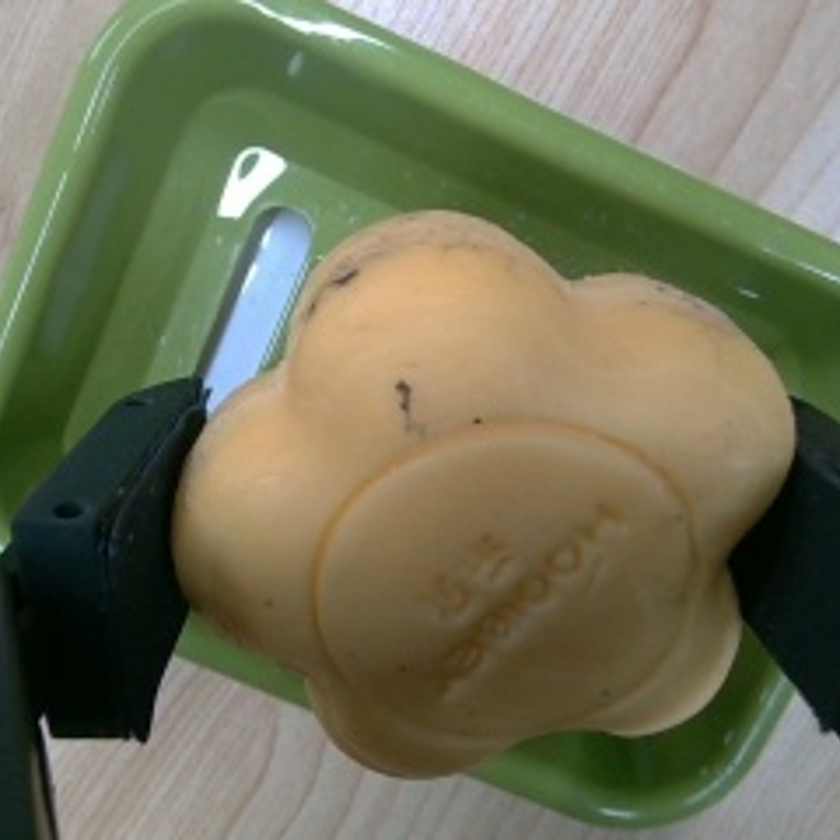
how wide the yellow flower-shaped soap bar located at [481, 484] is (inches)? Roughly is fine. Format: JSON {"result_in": 2}
